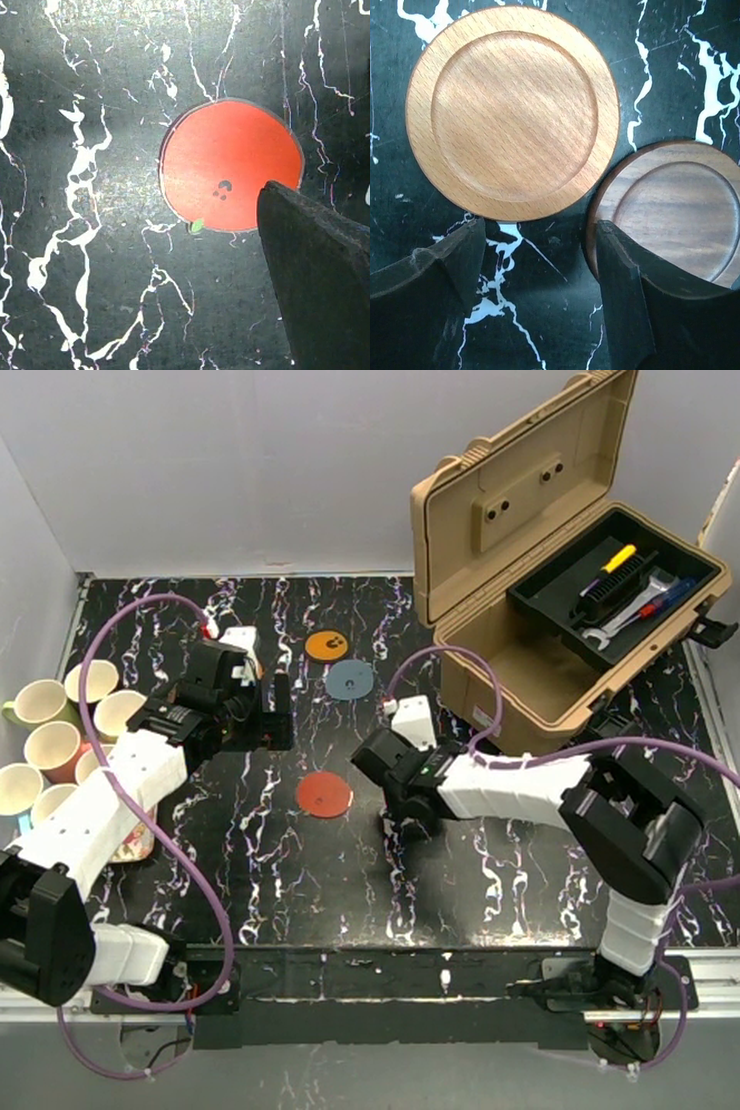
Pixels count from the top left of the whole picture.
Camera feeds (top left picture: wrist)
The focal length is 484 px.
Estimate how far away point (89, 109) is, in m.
0.269
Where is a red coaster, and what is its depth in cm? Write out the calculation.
Location: (230, 165)
Endpoints: (175, 212), (276, 116)
Apparent span = sqrt((276 - 175)^2 + (212 - 116)^2) = 139 px
Real span: about 8.2 cm
Depth = focal length * real span / apparent span = 484 * 8.2 / 139 = 28.6 cm
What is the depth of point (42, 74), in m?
0.263
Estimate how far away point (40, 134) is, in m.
0.267
